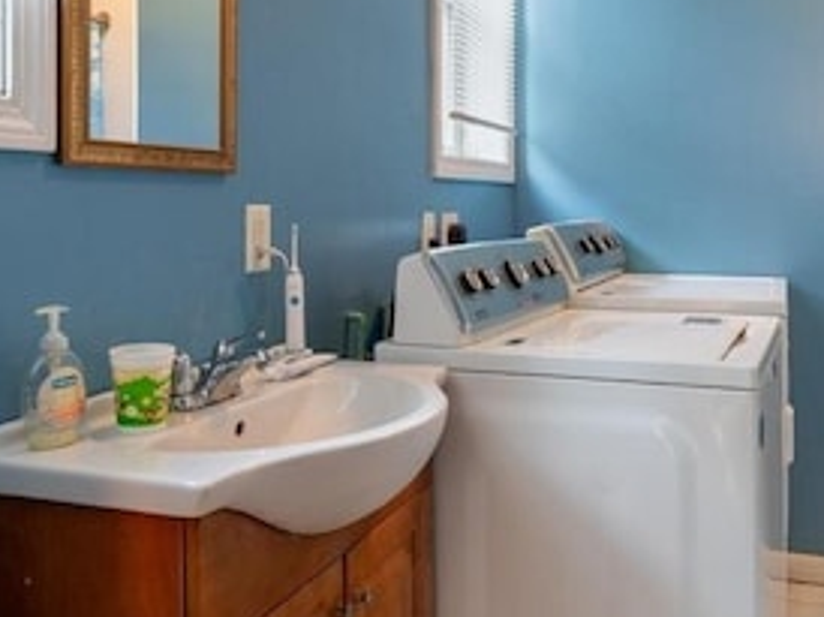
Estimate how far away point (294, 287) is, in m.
1.52
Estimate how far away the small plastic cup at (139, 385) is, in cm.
107.6
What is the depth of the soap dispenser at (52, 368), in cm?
100.3
